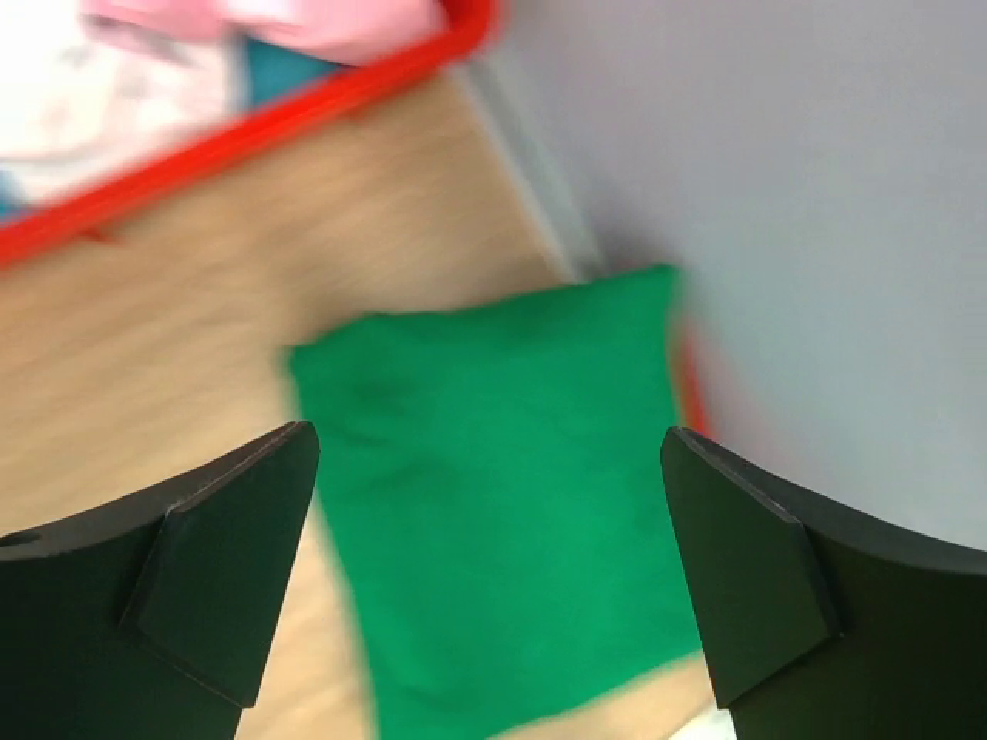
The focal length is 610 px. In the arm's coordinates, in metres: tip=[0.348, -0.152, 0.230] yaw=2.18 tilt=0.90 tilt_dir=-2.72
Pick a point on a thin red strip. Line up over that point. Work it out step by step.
Thin red strip: at (690, 389)
Where the gripper would land: (414, 405)
Offset right in the image ≈ 0.170 m
Offset up in the image ≈ 0.008 m
Image right, in the arm's axes = (cos(yaw), sin(yaw)) = (cos(2.18), sin(2.18)) = (-0.572, 0.820)
Image up, in the arm's axes = (-sin(yaw), cos(yaw)) = (-0.820, -0.572)
Move = offset right × image right + offset up × image up = 0.170 × (-0.572, 0.820) + 0.008 × (-0.820, -0.572) = (-0.104, 0.135) m
New position = tip + move = (0.348, -0.152) + (-0.104, 0.135) = (0.244, -0.017) m
Length of the move = √((-0.104)² + 0.135²) = 0.170 m
Already lined up (within 0.02 m)? 0.170 ≥ 0.02, so no
